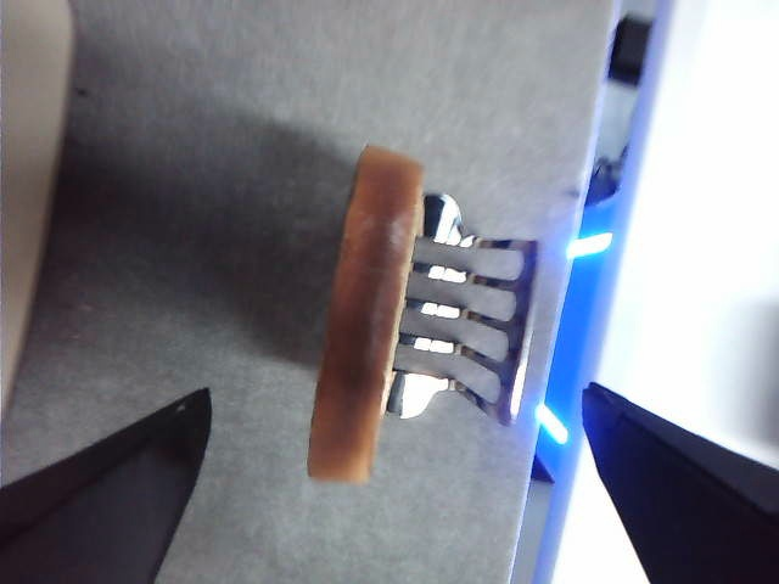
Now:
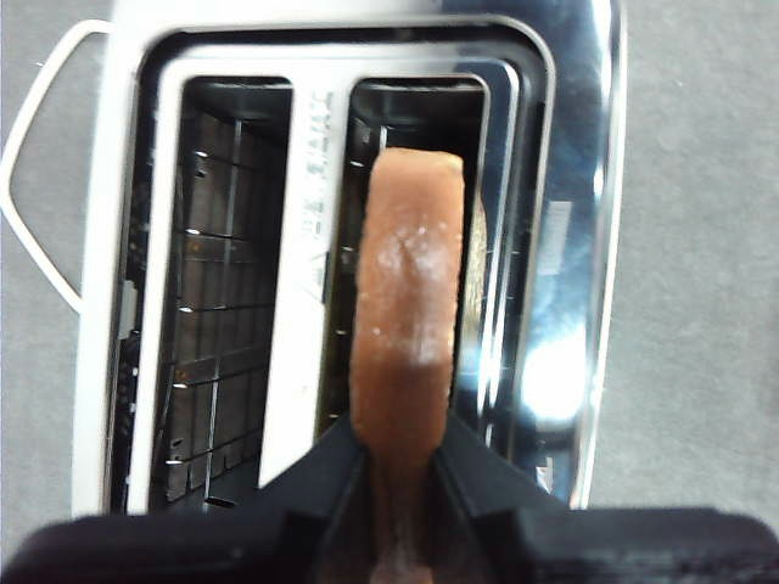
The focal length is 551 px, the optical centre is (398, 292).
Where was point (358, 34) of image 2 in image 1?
out of view
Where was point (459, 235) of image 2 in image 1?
moved
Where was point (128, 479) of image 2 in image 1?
out of view
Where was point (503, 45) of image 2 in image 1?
out of view
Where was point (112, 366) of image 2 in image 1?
out of view
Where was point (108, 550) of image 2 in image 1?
on the gripper
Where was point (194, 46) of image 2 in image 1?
out of view
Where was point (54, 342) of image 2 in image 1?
out of view
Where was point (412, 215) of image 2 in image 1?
moved
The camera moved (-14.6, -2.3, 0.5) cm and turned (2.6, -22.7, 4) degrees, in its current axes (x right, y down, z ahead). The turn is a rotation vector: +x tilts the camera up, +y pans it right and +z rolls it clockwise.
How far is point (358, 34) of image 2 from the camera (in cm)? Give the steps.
Match in image 1: out of view, so can't triangulate
Depth ≈ 15.0 cm
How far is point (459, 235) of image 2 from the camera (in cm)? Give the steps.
Match in image 1: it moved, so can't triangulate
Depth ≈ 9.1 cm
